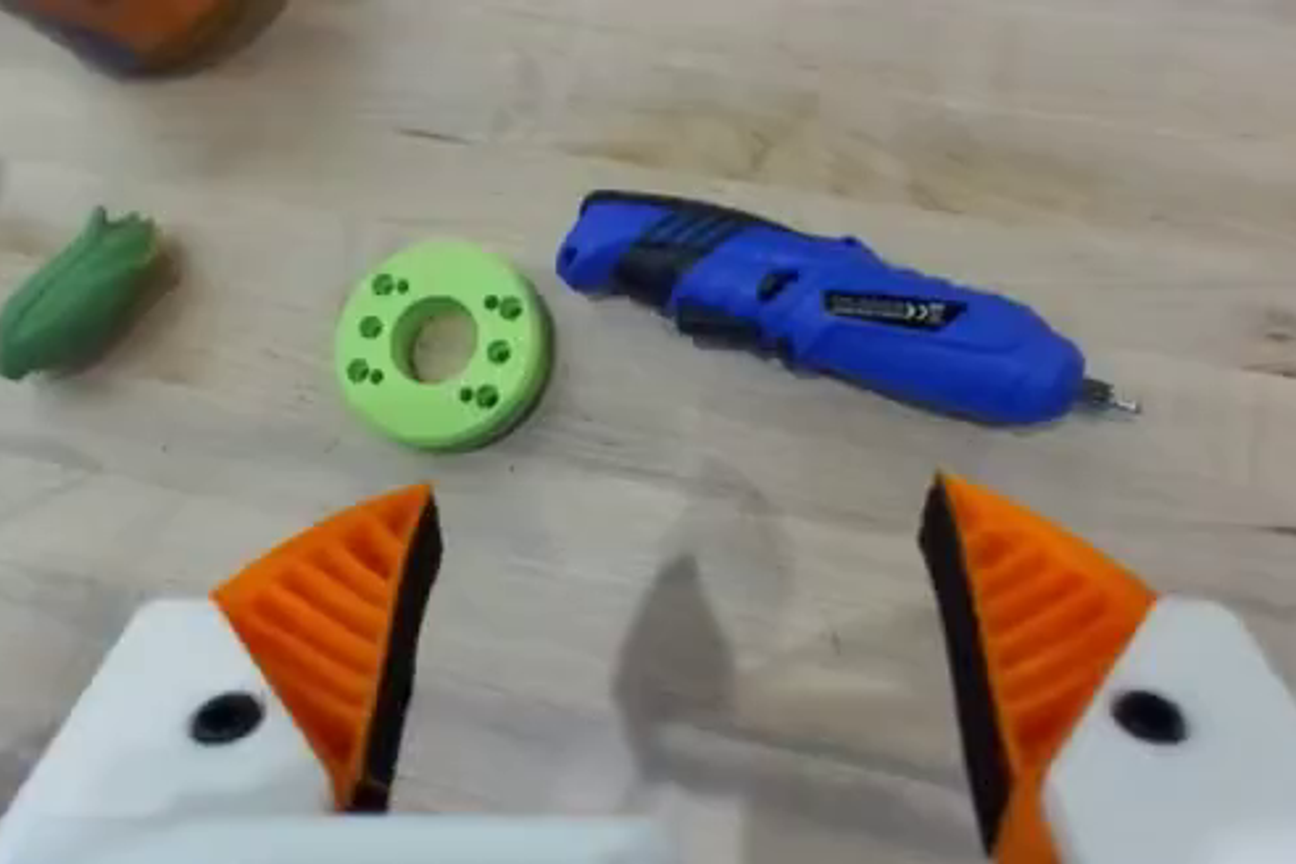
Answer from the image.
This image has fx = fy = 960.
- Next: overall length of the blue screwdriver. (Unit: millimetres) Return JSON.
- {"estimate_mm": 221}
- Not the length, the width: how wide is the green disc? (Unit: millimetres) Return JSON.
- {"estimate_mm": 90}
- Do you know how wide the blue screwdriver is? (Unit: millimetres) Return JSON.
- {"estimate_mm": 49}
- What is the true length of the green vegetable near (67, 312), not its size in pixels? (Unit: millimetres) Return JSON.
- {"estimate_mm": 91}
